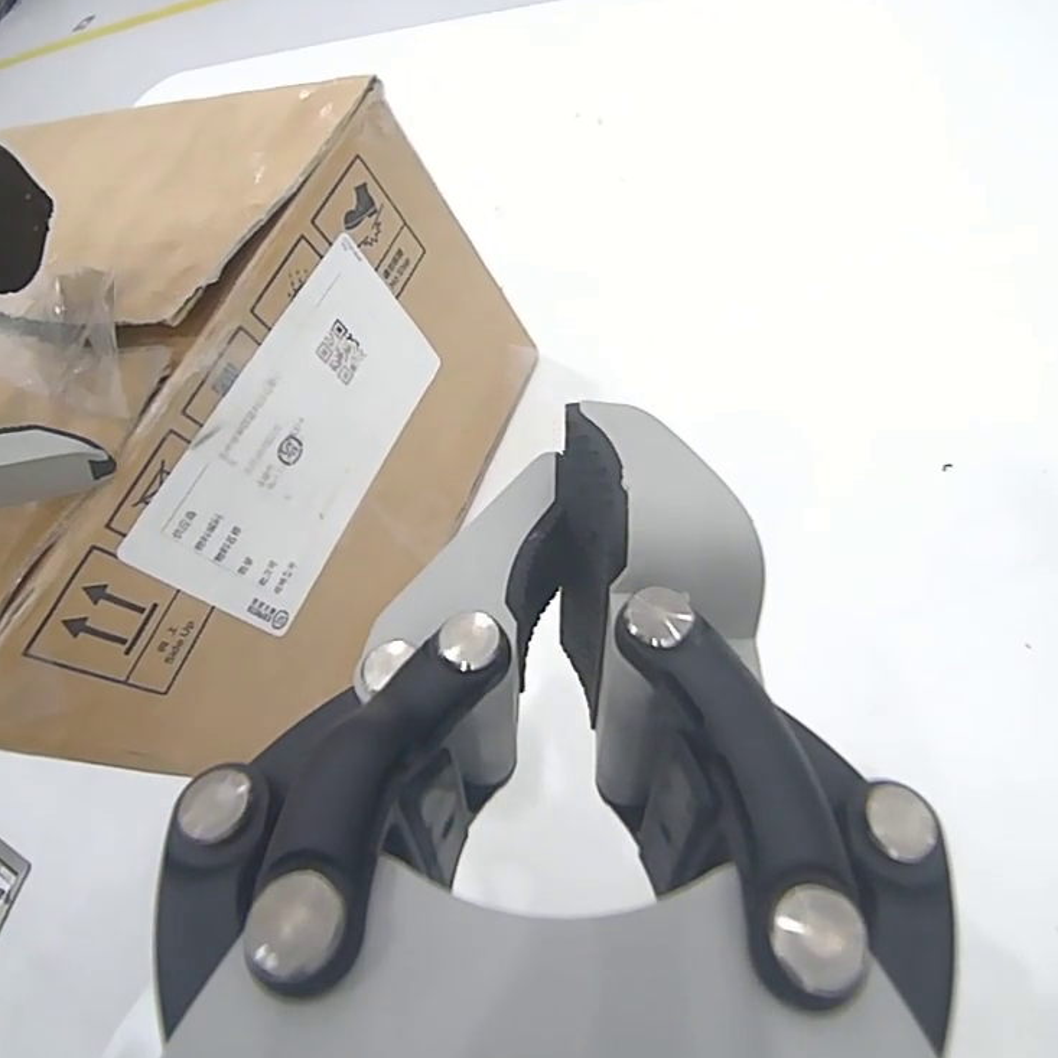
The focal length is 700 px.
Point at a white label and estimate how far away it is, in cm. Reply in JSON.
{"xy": [243, 524], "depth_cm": 22.5}
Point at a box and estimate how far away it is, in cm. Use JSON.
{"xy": [12, 630], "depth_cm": 17.6}
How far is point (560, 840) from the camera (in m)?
0.255
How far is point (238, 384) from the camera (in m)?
0.215
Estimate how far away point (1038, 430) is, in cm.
26.2
